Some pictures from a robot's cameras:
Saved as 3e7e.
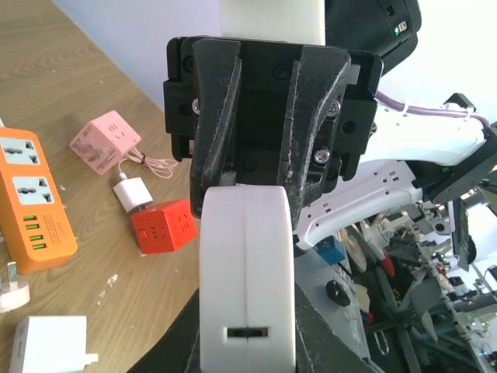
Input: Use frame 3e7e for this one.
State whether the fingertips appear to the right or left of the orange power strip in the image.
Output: Right
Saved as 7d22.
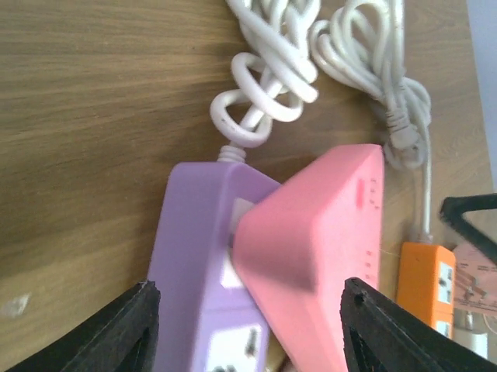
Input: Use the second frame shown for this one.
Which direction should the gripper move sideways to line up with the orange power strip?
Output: Right
